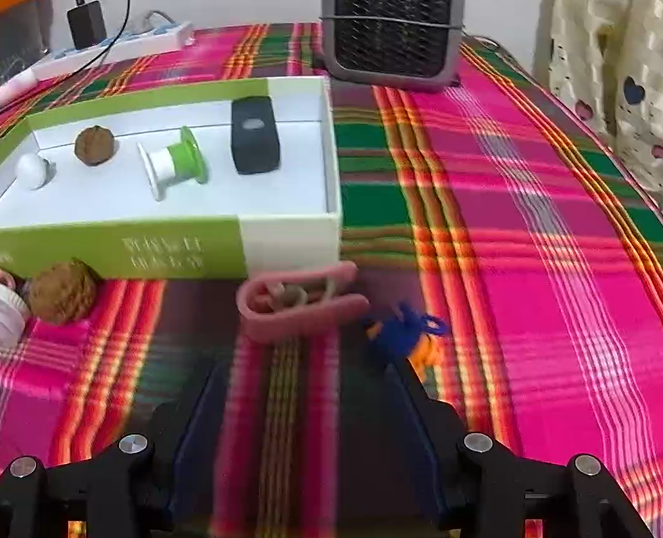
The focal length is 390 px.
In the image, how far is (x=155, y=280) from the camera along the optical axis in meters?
0.161

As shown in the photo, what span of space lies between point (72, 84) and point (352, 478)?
50.3 centimetres

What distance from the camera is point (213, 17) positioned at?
537 mm

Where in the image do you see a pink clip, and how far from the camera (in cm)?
(298, 303), 14.5 cm

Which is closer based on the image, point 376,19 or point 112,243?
point 112,243

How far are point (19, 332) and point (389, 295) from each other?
0.547ft

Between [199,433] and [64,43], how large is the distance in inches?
31.77

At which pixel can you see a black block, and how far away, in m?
(255, 142), 0.201 m

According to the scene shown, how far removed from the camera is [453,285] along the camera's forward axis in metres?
0.167

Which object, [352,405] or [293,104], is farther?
[293,104]

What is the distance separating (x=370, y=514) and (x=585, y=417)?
0.307ft

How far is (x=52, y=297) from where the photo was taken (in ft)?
0.414

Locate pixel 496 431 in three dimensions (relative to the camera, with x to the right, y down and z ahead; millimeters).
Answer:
(60, 58, 122)

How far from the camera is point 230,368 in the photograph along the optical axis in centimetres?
13.7

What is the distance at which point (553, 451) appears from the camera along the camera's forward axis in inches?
4.54

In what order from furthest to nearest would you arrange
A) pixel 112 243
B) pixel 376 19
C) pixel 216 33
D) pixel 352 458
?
pixel 216 33 > pixel 376 19 > pixel 112 243 > pixel 352 458

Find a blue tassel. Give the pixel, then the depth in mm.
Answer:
[399,333], 132 mm

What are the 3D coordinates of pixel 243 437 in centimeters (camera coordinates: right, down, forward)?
(-2.9, 5.7, 11.9)

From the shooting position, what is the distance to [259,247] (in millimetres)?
150

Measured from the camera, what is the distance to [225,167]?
0.218 metres
